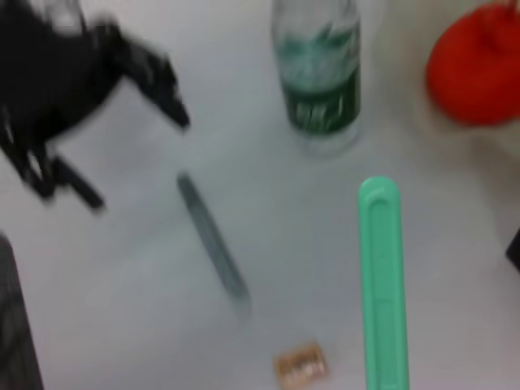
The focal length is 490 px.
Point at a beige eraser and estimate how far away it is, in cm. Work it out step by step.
Position in the image: (298, 367)
Edges: (277, 376), (324, 358)
Span in pixels = √((324 - 277)² + (376 - 358)²) = 50 px
Physical span ≈ 3.3 cm
Distance = focal length · physical span / span in pixels = 490 · 3.3 / 50 = 32.3 cm
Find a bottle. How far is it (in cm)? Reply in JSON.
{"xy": [314, 32], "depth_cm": 30.5}
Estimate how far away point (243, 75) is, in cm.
45.5
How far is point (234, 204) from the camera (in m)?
0.396
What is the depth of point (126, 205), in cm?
41.3
